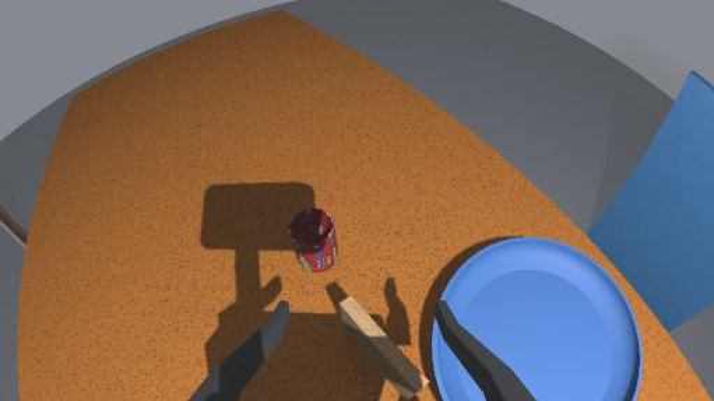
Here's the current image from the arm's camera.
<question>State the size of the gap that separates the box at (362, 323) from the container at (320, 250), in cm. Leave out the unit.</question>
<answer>5</answer>
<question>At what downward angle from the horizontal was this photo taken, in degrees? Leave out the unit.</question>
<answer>49</answer>
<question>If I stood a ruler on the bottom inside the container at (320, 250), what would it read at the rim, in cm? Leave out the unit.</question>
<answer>4</answer>
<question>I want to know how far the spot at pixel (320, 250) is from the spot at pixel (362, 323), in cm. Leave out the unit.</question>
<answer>7</answer>
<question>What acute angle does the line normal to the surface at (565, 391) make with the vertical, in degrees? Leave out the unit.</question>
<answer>0</answer>
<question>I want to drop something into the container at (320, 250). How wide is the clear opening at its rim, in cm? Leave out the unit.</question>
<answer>3</answer>
